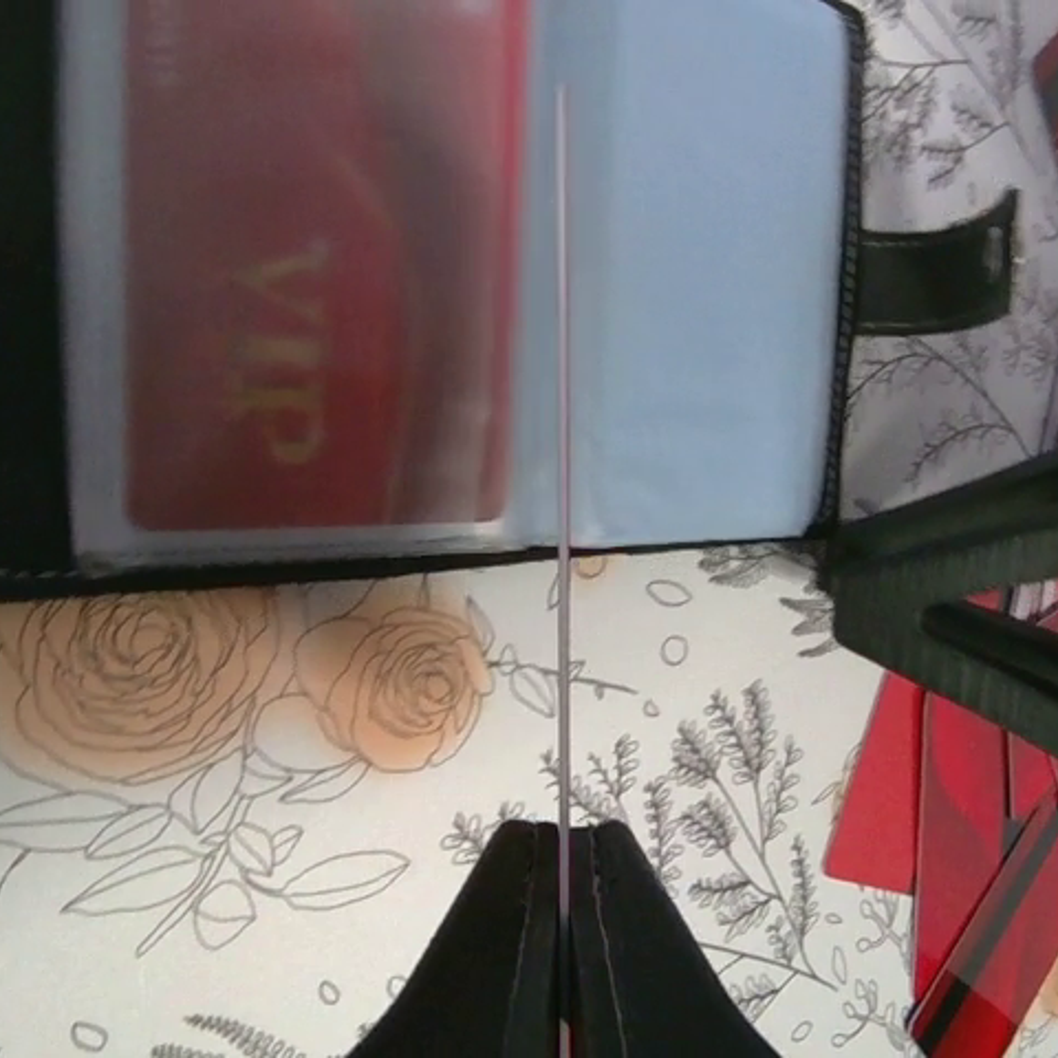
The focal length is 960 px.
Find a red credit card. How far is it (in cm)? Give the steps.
Pixel: (294, 285)
Edges: (126, 265), (510, 265)
Apparent span = 510 - 126 = 384 px
Real span ≈ 5.2 cm
Depth = focal length · real span / apparent span = 960 · 5.2 / 384 = 13.0 cm
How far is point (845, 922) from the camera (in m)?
0.222
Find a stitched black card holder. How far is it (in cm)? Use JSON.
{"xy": [911, 285], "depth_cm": 20.2}
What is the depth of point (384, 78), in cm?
12.8
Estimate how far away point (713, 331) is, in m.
0.161
